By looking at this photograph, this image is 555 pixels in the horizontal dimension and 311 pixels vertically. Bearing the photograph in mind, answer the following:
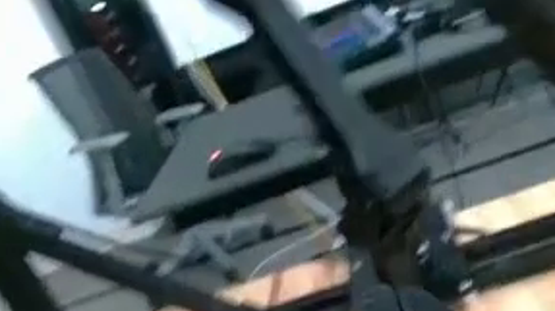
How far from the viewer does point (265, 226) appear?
3139mm

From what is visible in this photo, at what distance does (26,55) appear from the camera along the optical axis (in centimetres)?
338.4

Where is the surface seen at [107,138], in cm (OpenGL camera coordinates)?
(-68.3, 6.5, -263.3)

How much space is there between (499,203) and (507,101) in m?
2.921

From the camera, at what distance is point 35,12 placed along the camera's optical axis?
3514 mm

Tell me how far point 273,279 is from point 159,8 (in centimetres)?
257.5

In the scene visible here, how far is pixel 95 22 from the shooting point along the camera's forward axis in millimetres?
3599

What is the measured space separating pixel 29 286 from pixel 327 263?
0.333 metres

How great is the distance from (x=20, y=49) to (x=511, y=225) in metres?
3.167

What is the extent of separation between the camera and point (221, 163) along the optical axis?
107.5cm

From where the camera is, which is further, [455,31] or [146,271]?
[455,31]

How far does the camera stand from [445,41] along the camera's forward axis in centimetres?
98.6

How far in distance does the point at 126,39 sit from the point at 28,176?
0.924 meters

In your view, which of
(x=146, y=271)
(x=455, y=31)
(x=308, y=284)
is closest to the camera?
(x=146, y=271)

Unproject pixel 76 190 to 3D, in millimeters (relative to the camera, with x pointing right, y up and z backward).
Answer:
(-1051, -191, -3411)

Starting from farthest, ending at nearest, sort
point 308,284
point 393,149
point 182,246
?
point 182,246 → point 308,284 → point 393,149

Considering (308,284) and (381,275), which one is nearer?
(381,275)

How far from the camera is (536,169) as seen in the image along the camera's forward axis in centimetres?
257.7

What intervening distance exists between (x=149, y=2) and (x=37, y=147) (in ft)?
3.051

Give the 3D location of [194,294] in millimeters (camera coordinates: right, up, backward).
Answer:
(-82, -140, -627)

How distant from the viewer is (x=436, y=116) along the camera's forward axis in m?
3.523

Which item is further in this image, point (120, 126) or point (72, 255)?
point (120, 126)

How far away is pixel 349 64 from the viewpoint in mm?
1055
